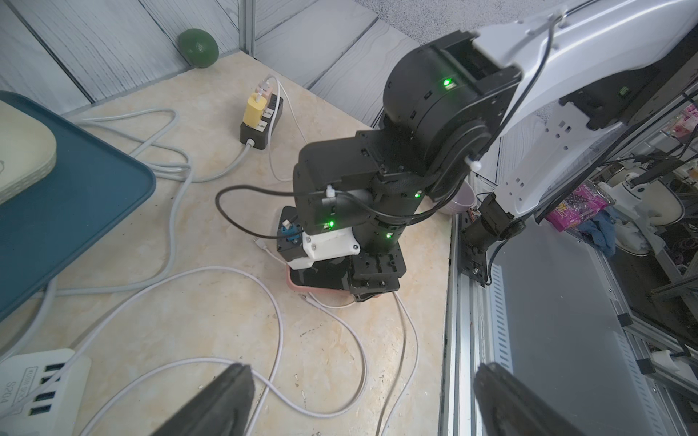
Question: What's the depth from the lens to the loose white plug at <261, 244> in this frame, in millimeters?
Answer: 370

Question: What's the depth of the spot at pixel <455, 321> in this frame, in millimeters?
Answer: 434

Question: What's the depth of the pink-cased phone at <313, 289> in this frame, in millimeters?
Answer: 331

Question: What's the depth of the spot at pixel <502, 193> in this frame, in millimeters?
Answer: 453

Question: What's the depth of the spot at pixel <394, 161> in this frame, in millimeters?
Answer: 181

